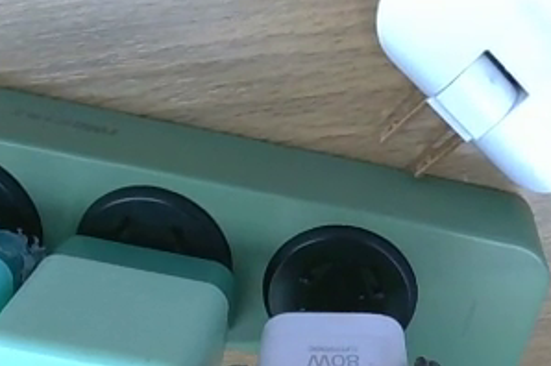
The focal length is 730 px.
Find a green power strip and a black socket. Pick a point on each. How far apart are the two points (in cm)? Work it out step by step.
Green power strip: pixel (470, 243), depth ≈ 16.9 cm
Black socket: pixel (333, 267), depth ≈ 17.0 cm
Difference across the image ≈ 3.2 cm
Depth difference = 17.0 - 16.9 = 0.1 cm
Straight-line distance = √(difference across the image² + depth difference²) = √(3.2² + 0.1²) = 3.2 cm
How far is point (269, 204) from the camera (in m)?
0.165
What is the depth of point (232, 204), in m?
0.165
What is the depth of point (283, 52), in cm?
17.5
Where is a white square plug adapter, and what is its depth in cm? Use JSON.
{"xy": [544, 17], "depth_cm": 15.4}
